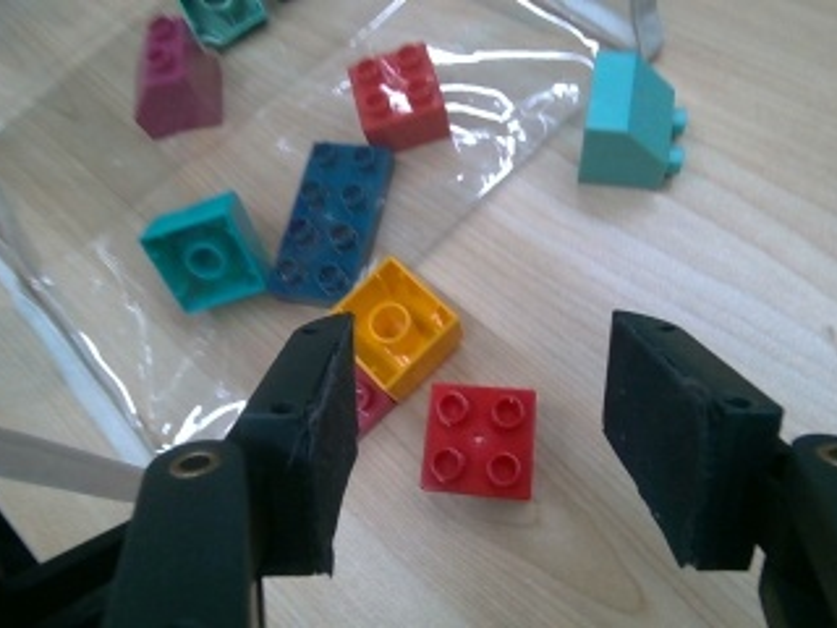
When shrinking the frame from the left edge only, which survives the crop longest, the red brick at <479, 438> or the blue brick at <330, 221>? the red brick
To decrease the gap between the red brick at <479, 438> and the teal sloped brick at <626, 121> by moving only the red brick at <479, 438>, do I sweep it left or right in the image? right
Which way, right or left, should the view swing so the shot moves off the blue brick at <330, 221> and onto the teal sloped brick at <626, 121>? right
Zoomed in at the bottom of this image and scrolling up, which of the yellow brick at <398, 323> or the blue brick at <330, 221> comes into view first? the yellow brick
